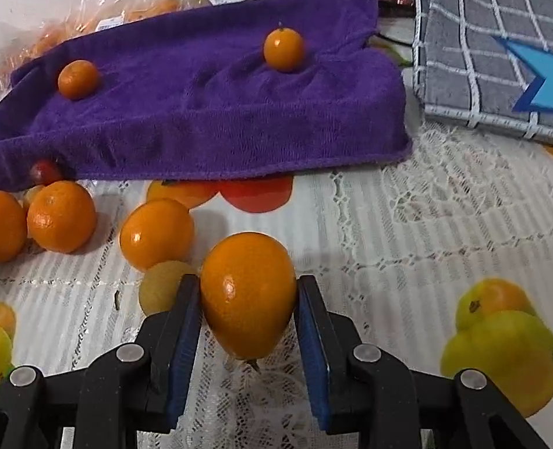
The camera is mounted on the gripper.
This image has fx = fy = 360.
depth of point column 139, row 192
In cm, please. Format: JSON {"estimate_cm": 19.8}
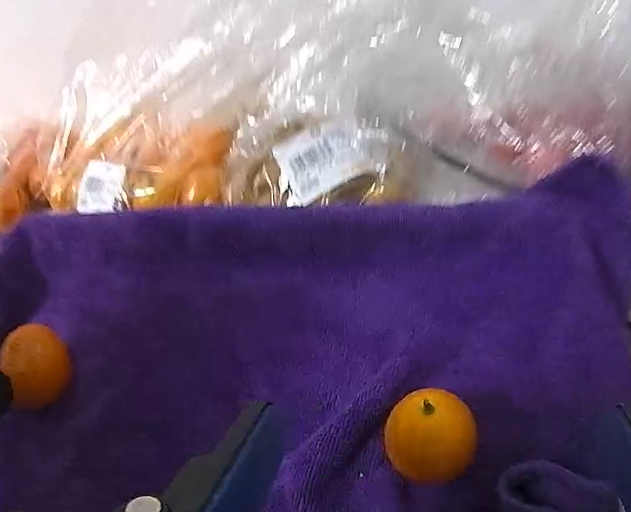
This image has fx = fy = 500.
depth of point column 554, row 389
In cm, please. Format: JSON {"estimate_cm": 15.6}
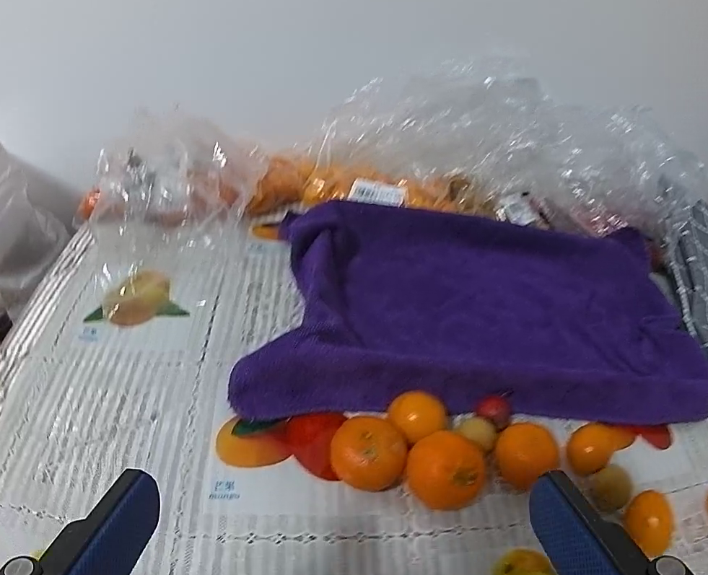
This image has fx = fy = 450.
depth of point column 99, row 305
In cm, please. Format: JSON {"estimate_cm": 31.9}
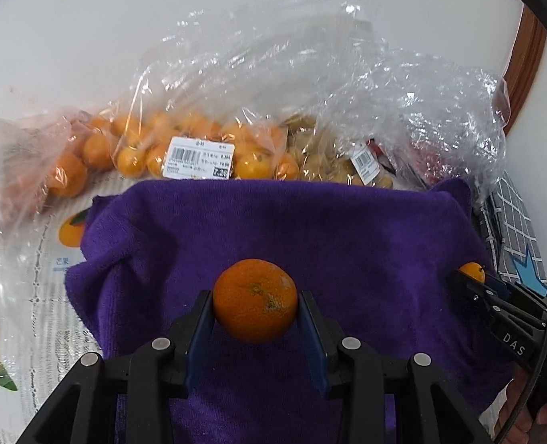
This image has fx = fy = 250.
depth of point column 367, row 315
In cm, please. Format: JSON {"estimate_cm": 16.0}
